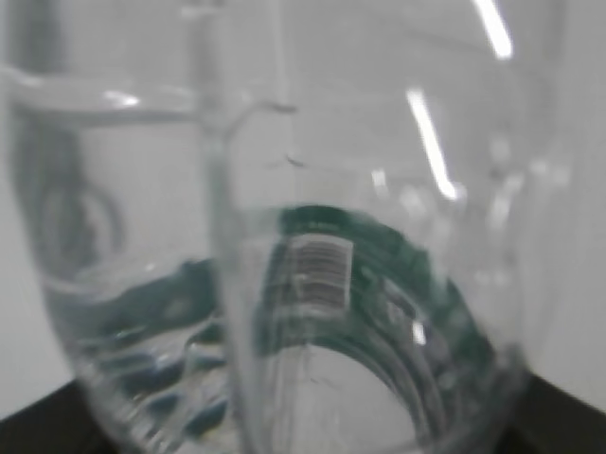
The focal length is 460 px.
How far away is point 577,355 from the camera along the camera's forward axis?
0.238 m

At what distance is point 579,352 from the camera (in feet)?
0.779

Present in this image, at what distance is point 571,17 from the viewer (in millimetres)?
259

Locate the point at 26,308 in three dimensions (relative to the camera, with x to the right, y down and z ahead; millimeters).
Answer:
(-185, 66, 312)

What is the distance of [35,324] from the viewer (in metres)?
0.319

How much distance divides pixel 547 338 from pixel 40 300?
318mm

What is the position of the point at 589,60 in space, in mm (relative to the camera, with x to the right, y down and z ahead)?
(151, -80, 249)

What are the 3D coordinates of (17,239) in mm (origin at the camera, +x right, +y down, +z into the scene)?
(-187, 19, 304)

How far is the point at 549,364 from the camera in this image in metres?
0.242

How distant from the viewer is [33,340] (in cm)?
31.7

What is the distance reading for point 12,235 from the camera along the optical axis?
0.301 meters

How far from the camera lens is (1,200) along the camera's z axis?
0.972 ft

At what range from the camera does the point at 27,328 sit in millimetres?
313
